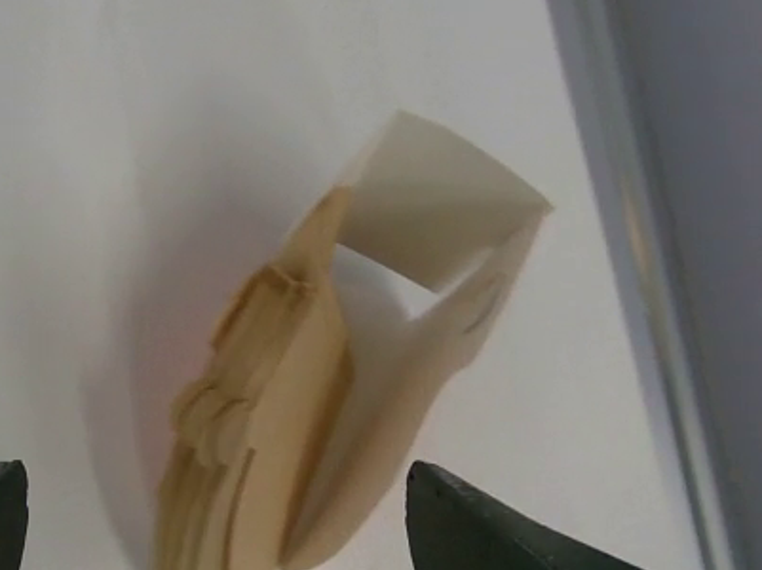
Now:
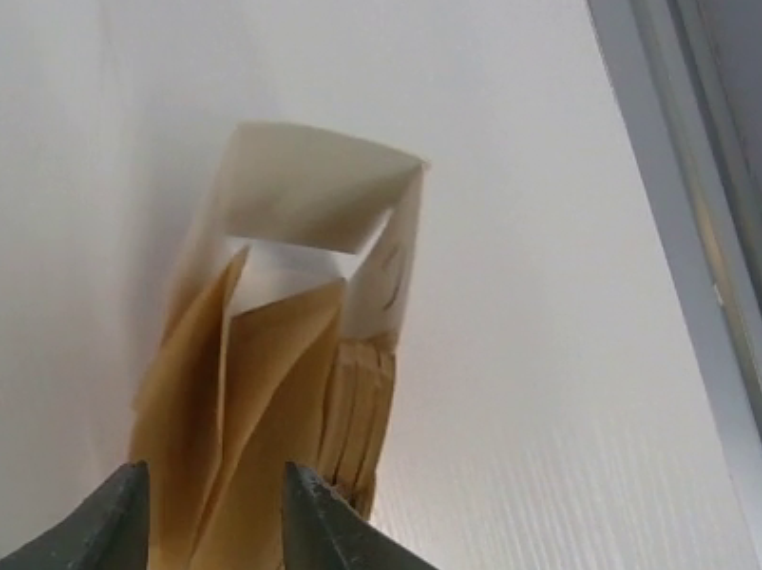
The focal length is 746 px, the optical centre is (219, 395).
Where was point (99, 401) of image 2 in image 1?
[98, 372]
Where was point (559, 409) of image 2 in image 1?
[523, 396]
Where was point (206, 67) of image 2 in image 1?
[211, 39]
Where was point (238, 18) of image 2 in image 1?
out of view
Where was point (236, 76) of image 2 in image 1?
[241, 53]
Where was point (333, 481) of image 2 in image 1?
moved
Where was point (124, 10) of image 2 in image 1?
out of view
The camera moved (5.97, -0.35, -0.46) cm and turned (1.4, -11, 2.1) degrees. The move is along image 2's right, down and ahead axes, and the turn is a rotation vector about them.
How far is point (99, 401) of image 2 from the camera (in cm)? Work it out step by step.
In image 1: (98, 372)
Lens distortion: small
Corrected for the turn = (98, 372) rotated by (-1.4, 11, -2.1) degrees = (242, 392)
Shift in x = 242 - 99 = 143 px
Pixels from centre = 242 - 219 = 23 px
Depth = (focal length · move right - pixels from centre · move ahead) / shift = (746 · 5.97 - 23 · (-0.46)) / 143 = (4453.62 - (-10.58)) / 143 = 4464.2 / 143 = 31.2 cm
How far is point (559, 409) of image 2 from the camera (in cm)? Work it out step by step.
In image 1: (523, 396)
Lens distortion: small
Corrected for the turn = (523, 396) rotated by (-1.4, 11, -2.1) degrees = (707, 400)
Shift in x = 707 - 559 = 148 px
Pixels from centre = 707 - 219 = 488 px
Depth = (focal length · move right - pixels from centre · move ahead) / shift = (746 · 5.97 - 488 · (-0.46)) / 148 = (4453.62 - (-224.48)) / 148 = 4678.1 / 148 = 31.6 cm
